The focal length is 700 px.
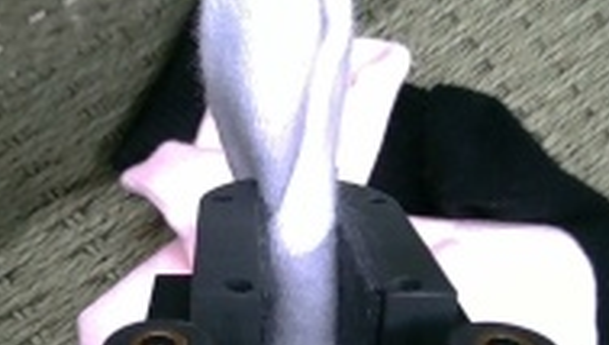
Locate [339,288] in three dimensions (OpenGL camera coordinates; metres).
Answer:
(0.005, -0.016, -0.098)

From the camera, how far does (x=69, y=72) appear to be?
222 millimetres

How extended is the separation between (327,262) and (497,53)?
0.19 m

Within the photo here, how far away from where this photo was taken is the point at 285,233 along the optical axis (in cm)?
9.8

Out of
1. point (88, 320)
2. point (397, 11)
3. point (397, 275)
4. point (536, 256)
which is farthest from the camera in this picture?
point (397, 11)

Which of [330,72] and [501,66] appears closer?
[330,72]

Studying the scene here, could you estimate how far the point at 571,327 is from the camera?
0.698 ft

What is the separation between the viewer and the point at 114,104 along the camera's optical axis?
0.728ft

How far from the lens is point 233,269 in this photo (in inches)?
3.39

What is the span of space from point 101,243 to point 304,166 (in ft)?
0.42

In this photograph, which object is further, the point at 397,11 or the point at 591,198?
the point at 397,11

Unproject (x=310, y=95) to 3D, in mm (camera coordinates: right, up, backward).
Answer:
(1, 11, -101)

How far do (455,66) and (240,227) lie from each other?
0.18 meters

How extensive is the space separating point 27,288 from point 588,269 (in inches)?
6.69

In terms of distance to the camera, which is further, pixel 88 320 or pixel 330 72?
pixel 88 320

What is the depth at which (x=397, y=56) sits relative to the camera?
0.742 feet

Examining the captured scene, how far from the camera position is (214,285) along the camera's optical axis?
8.3 cm

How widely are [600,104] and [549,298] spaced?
0.09 m

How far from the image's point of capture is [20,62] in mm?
205

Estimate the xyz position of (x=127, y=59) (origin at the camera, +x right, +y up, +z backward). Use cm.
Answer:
(-5.8, 3.6, -22.8)

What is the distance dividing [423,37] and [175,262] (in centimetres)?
12.1

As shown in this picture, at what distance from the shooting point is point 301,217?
3.86 inches

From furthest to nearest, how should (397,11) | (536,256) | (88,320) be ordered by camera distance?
(397,11) → (536,256) → (88,320)
